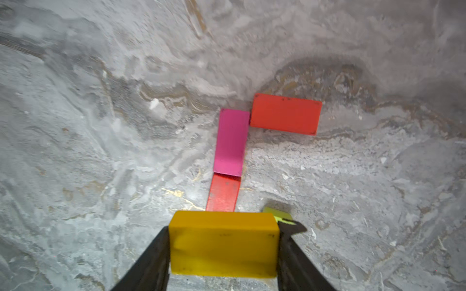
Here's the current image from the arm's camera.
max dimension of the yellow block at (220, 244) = 5.5 centimeters
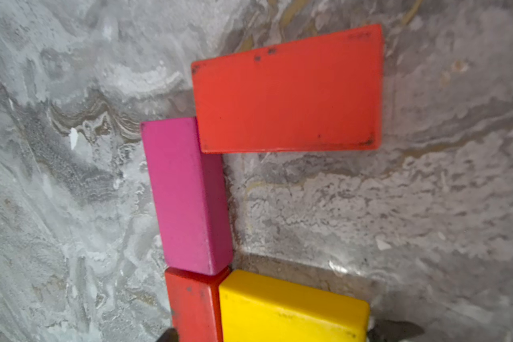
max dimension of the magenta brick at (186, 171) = 6.0 centimeters
